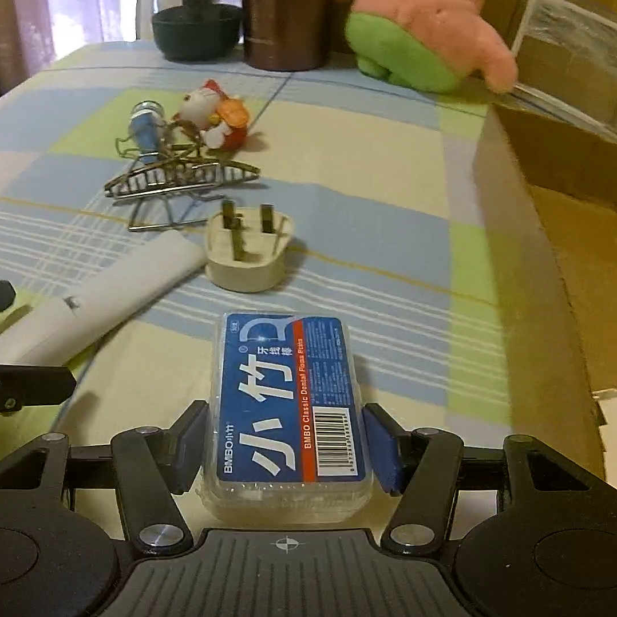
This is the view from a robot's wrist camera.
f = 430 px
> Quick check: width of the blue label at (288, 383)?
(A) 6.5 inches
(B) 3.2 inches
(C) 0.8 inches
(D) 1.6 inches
D
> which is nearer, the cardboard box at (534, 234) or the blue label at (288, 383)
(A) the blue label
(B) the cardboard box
A
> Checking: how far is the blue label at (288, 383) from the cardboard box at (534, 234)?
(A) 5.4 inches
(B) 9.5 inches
A
